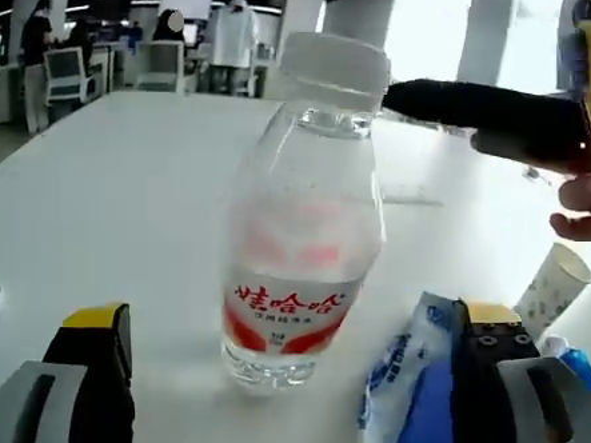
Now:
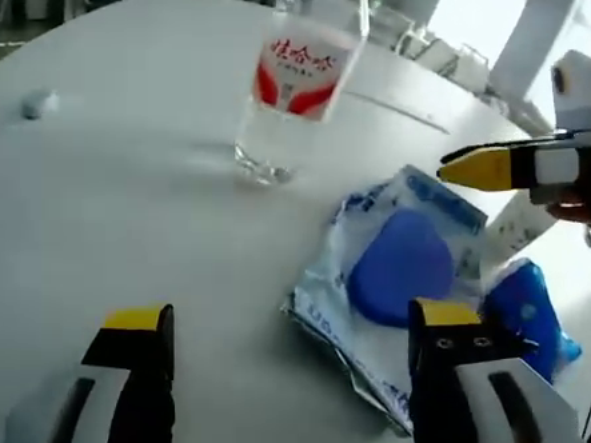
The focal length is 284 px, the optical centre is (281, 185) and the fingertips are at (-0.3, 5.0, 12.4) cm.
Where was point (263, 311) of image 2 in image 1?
out of view
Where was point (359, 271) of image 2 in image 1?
out of view
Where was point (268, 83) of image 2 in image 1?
[248, 334]
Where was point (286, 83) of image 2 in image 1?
[273, 333]
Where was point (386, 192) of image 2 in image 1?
[410, 347]
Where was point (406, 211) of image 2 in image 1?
[434, 358]
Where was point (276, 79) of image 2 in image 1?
[258, 330]
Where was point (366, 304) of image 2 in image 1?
out of view
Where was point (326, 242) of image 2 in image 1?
out of view
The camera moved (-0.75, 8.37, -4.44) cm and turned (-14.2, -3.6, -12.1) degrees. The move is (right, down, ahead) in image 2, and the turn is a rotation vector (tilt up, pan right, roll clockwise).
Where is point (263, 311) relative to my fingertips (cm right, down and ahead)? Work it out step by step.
Same point in image 1: out of view, so can't triangulate
Estimated depth ≈ 13.8 cm
Right of the camera ≈ -1.0 cm
Down from the camera ≈ 6.6 cm
From the fingertips = (right, down, depth) − fingertips = (-1.0, 6.6, 13.8) − (-0.3, 5.0, 12.4) = (-0.7, 1.6, 1.4) cm
Would closing now pinch that exact spot? maybe
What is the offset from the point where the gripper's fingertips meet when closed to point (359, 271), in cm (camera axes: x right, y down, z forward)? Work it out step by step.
Same point in image 1: out of view, so can't triangulate
Estimated depth ≈ 16.3 cm
Right of the camera ≈ 4.7 cm
Down from the camera ≈ 5.2 cm
From the fingertips = (right, down, depth) − fingertips = (4.7, 5.2, 16.3) − (-0.3, 5.0, 12.4) = (5.0, 0.2, 3.9) cm
Would closing now pinch that exact spot? no
